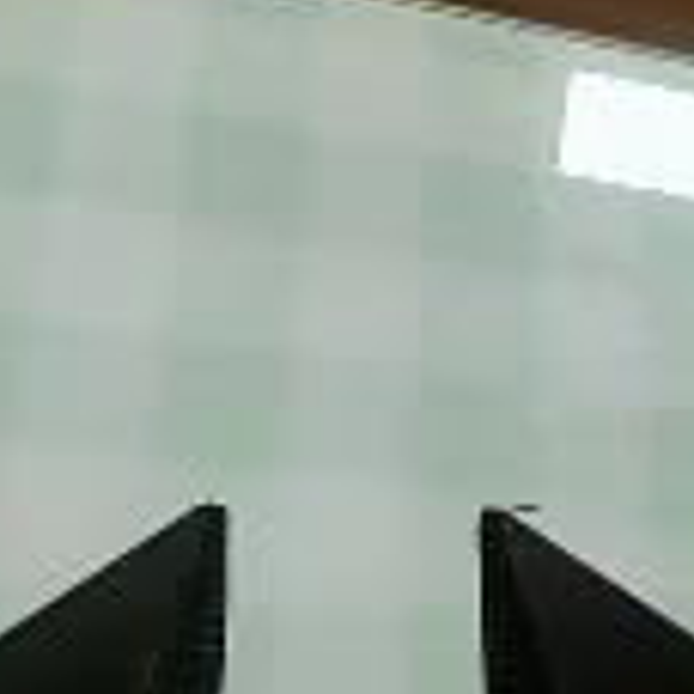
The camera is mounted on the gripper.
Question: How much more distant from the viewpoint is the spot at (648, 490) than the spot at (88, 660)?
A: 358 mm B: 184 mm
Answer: A

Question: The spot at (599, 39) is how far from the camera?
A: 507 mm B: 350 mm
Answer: A

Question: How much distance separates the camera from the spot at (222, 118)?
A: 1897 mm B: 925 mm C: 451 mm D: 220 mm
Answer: C

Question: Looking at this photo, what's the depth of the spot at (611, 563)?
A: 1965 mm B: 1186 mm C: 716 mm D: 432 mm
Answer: D

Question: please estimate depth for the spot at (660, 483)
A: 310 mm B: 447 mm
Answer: B

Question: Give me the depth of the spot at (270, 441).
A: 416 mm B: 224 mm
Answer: A

